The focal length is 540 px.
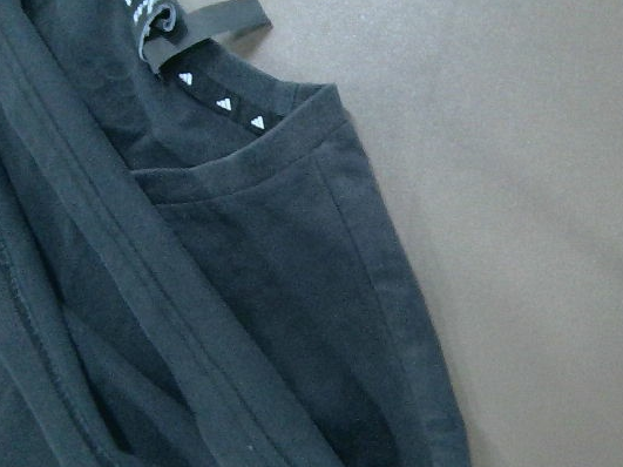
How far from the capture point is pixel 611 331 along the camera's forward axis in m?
0.171

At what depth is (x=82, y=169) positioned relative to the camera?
23.6 centimetres

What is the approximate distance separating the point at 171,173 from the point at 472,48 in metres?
0.128

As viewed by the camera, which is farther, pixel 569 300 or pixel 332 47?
pixel 332 47

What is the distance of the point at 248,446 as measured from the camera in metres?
0.186

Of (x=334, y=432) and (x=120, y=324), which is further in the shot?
(x=120, y=324)

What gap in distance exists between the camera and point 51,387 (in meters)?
0.211

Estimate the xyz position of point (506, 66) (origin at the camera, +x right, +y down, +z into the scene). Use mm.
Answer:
(71, -61, 196)

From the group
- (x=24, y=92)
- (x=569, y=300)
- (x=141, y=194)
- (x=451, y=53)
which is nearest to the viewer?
(x=569, y=300)

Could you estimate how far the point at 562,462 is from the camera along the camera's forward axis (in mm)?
169

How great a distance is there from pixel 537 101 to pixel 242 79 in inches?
4.51

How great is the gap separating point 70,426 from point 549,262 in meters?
0.183

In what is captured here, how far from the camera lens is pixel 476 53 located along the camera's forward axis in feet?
0.656

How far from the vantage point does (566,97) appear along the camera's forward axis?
187 mm

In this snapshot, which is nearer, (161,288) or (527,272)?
(527,272)

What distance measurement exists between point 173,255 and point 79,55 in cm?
11.4

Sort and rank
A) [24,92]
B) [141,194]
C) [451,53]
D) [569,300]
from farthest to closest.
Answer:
[24,92]
[141,194]
[451,53]
[569,300]

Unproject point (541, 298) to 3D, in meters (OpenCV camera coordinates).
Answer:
(0.077, 0.022, 0.179)

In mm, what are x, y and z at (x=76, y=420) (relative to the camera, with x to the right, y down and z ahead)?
(-88, 70, 204)

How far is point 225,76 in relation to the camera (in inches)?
8.95

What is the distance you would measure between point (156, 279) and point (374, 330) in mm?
87

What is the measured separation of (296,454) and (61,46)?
213 mm

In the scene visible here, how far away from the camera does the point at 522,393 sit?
176mm
